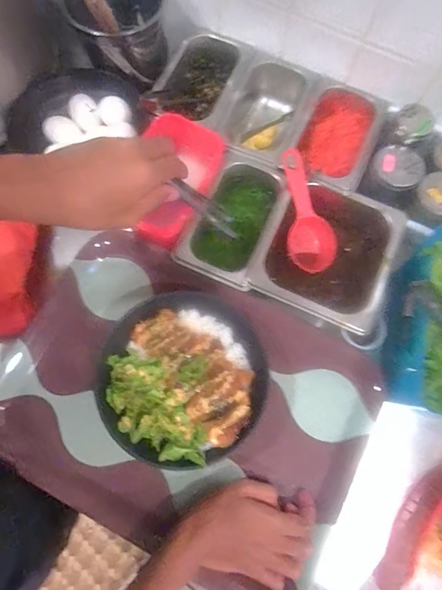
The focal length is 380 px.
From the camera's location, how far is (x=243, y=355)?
0.44 meters

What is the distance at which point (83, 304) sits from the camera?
501mm

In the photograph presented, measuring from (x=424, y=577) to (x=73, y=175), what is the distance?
55.1 cm

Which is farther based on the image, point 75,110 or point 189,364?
point 75,110

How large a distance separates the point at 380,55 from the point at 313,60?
0.288 feet

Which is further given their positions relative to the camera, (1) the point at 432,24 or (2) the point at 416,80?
(2) the point at 416,80

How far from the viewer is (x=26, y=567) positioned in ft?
1.36

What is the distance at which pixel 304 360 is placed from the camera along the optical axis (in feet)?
1.59

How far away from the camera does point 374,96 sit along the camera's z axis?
0.53 metres

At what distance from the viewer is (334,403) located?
46.9 cm

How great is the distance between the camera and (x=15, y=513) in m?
0.43

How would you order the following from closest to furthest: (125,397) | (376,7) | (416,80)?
1. (125,397)
2. (376,7)
3. (416,80)

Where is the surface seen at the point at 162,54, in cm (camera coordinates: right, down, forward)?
(-8.4, -34.5, 54.8)

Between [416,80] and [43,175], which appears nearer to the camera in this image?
[43,175]

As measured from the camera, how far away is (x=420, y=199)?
0.49 meters

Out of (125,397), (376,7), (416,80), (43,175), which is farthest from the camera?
(416,80)

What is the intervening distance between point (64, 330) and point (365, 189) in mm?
435

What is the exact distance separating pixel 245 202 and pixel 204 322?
178 millimetres

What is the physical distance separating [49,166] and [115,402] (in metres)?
0.24

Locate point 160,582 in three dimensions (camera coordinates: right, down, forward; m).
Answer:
(-0.055, 0.264, 0.351)

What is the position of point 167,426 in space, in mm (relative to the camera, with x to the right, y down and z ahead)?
(-56, 137, 398)

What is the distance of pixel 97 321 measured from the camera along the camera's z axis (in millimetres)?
502

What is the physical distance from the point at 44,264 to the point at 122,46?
0.30 metres
